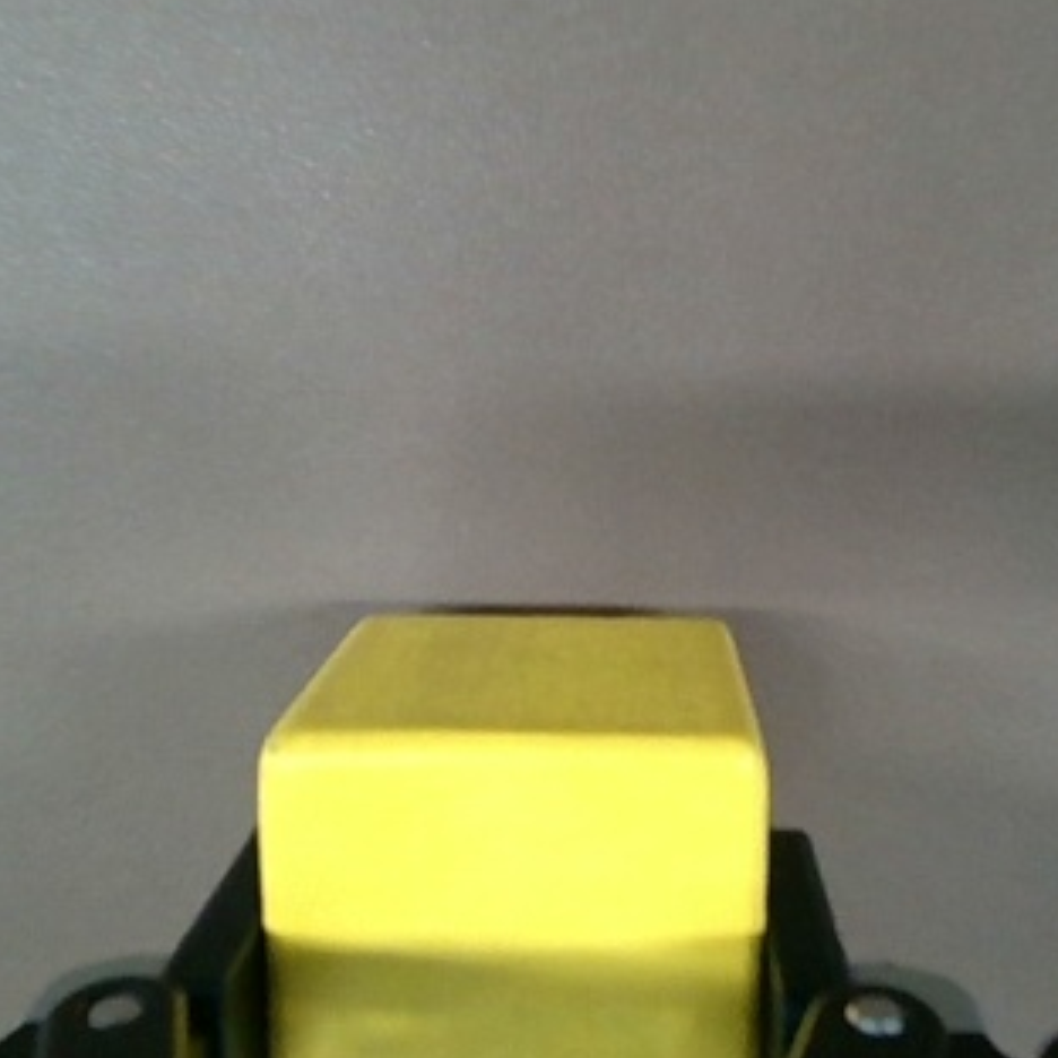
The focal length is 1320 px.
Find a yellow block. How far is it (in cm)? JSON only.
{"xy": [517, 801], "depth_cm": 13.0}
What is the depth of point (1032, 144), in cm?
18.2
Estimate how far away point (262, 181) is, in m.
0.182
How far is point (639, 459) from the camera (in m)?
0.187
